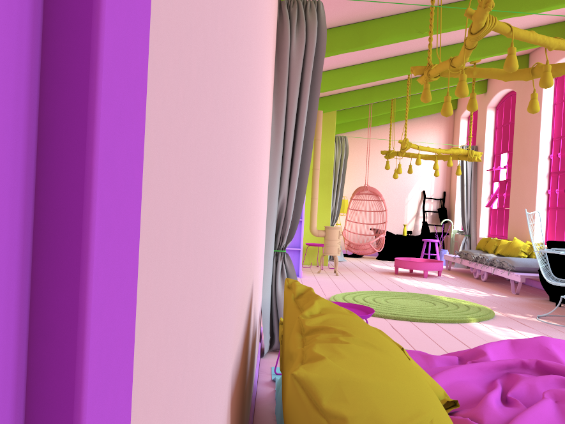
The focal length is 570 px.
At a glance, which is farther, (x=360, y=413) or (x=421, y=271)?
(x=421, y=271)

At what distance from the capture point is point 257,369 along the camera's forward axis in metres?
3.44

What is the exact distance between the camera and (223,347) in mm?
940

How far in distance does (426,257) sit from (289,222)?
374 inches

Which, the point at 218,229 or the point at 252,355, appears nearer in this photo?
the point at 218,229

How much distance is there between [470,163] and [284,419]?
1203cm

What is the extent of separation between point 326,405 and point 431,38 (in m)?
4.78

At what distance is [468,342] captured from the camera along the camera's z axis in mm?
4954

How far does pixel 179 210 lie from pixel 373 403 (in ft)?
3.14

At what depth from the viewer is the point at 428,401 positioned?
144cm

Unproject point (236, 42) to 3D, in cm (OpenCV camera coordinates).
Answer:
(-7, -26, 88)

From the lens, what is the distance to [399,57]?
8223 mm

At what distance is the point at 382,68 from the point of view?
8.22 m

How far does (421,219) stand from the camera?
14505 mm

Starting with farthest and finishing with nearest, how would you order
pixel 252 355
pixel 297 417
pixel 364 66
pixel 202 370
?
pixel 364 66
pixel 252 355
pixel 297 417
pixel 202 370

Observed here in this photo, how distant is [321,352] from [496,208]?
11524 mm

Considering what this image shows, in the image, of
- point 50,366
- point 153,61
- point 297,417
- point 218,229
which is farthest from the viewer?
point 297,417

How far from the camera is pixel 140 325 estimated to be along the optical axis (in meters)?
0.33

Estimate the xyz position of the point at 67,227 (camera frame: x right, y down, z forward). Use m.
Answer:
(-0.08, 0.01, 0.21)

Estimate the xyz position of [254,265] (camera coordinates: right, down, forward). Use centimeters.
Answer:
(-11, 21, 221)

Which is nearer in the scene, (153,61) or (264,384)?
(153,61)

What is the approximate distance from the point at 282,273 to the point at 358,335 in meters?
2.90

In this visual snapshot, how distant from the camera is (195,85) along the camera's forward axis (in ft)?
1.61
